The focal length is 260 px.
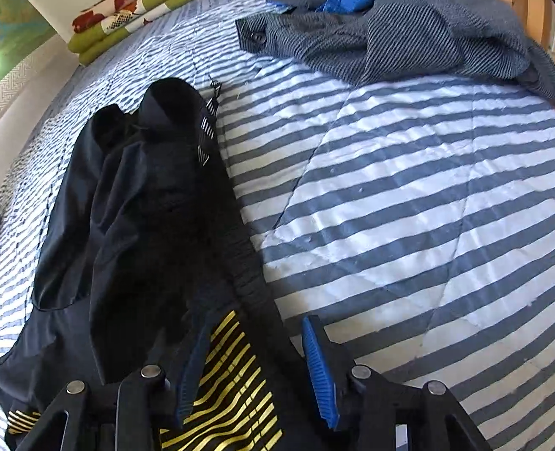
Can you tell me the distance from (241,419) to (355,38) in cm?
27.7

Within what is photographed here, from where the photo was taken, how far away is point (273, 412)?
0.088 meters

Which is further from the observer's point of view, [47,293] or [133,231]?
[47,293]

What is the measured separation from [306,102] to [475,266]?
172 millimetres

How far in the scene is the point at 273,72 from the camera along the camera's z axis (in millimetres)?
231

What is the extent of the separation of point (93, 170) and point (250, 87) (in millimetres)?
169

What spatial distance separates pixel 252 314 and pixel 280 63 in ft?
0.803

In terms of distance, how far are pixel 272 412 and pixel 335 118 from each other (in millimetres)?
189

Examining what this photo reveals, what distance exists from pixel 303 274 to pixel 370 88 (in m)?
0.164

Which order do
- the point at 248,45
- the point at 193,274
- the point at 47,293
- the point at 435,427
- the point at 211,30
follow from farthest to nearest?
the point at 211,30 → the point at 248,45 → the point at 47,293 → the point at 193,274 → the point at 435,427

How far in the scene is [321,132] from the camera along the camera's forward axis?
0.589ft

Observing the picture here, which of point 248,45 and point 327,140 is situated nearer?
point 327,140

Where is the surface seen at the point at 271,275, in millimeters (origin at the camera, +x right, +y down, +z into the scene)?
(-3, 28, 144)

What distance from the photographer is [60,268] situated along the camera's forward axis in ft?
0.581

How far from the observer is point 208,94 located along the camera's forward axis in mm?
241

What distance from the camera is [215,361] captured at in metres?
0.104

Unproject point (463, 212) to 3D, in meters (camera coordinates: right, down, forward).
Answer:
(0.111, -0.011, 0.127)

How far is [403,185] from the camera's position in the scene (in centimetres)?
14.6

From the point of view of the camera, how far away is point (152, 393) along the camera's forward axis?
57 millimetres

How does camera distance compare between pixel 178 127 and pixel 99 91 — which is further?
pixel 99 91

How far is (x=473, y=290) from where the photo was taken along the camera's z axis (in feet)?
0.356

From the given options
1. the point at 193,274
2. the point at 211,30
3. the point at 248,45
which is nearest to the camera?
the point at 193,274

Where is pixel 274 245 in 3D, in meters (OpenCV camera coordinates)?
(-0.001, 0.012, 0.152)
